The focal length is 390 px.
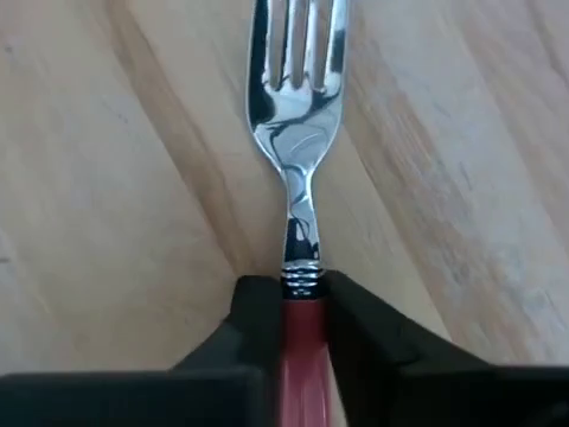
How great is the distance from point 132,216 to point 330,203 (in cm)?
4.2

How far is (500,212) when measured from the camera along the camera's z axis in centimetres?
9.3

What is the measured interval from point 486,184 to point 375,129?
0.031 meters

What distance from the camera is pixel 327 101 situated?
3.23 inches

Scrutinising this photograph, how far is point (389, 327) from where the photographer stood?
0.071 meters

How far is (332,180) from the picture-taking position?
8.2cm

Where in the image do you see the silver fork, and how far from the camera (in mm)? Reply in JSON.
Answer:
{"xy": [294, 131], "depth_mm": 81}

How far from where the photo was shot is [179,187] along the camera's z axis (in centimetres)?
7.9

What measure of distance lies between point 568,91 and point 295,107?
0.216ft

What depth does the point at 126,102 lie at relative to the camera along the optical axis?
7.6 centimetres

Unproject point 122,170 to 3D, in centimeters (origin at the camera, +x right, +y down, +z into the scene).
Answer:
(-3.4, -0.9, 7.8)

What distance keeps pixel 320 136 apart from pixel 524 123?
49mm

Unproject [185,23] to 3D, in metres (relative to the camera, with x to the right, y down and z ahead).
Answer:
(-0.020, -0.039, 0.078)

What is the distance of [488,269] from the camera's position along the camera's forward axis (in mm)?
93

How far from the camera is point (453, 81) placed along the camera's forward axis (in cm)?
8.8
